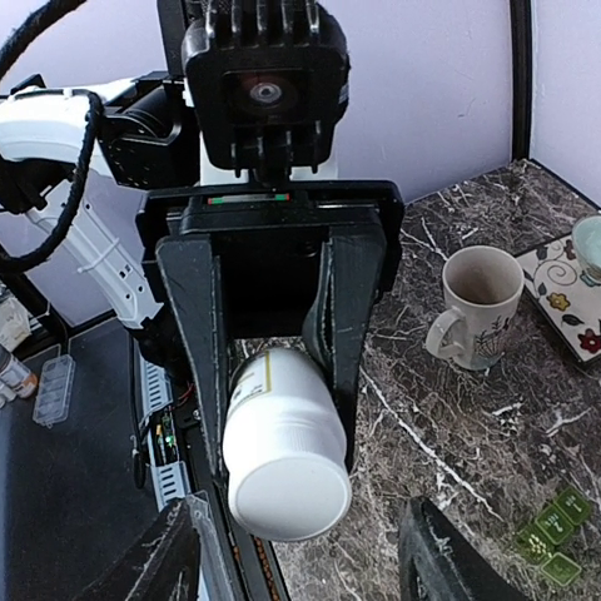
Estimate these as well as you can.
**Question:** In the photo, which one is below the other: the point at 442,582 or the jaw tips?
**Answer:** the point at 442,582

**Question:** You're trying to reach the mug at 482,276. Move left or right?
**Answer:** right

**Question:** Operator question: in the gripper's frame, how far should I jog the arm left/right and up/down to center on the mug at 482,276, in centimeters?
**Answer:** 21.3 cm to the right, 8.8 cm down

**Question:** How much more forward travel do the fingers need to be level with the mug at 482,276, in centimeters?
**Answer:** 37.4 cm

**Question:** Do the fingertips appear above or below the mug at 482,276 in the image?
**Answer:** below

